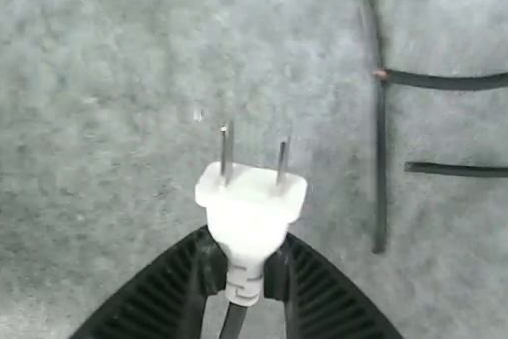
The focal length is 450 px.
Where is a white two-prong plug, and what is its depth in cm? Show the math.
Location: (251, 203)
Edge pixels: (195, 192), (287, 233)
Size in pixels = sqrt((287 - 195)**2 + (233 - 192)**2) = 101 px
Real size ~ 2.6 cm
Distance = focal length * real size / size in pixels = 450 * 2.6 / 101 = 11.6 cm
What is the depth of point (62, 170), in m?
0.17
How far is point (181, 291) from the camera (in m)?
0.10
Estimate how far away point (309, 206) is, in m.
0.19
